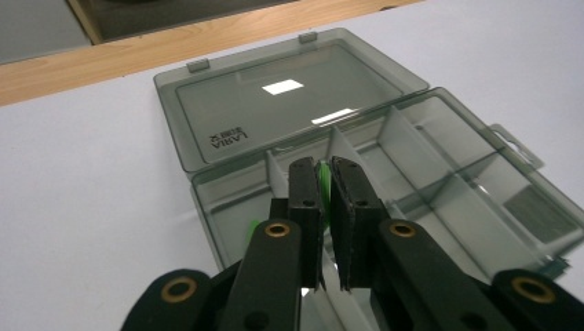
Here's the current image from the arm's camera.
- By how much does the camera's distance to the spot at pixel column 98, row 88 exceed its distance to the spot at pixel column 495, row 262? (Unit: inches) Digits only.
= 3.6
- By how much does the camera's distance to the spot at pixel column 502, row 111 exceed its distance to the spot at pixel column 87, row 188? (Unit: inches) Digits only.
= 2.5
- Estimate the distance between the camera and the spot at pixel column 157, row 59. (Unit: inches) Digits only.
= 12.8
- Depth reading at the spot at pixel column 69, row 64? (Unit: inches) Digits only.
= 12.5
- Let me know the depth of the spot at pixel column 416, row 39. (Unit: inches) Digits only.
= 13.2
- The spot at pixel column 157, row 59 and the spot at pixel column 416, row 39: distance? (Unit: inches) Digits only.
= 11.4
